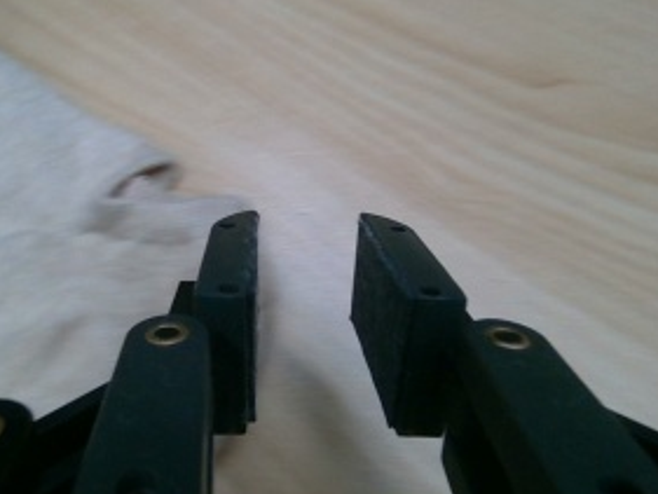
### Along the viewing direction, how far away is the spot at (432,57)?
~19.2 cm

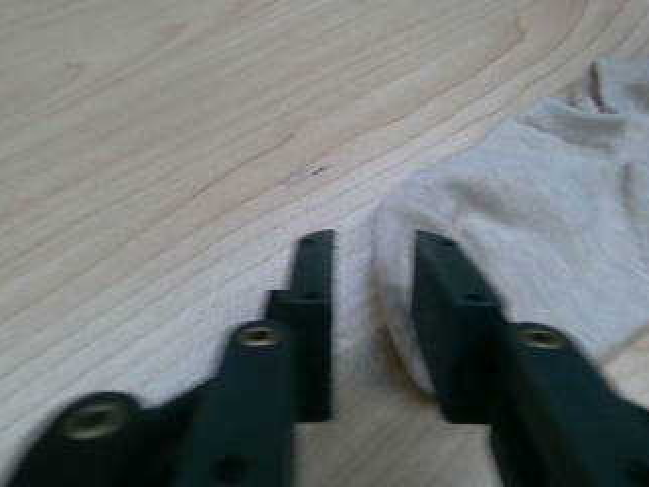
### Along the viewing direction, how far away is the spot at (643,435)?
~5.0 cm

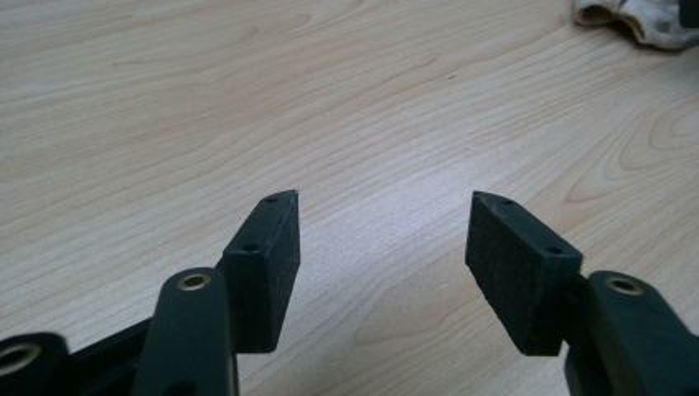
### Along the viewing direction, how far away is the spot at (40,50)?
~23.5 cm

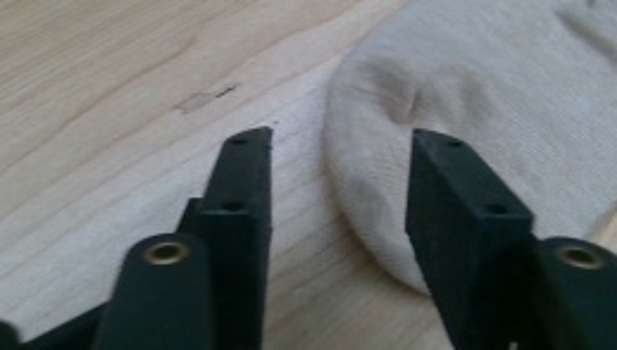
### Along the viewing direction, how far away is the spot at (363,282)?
~12.7 cm

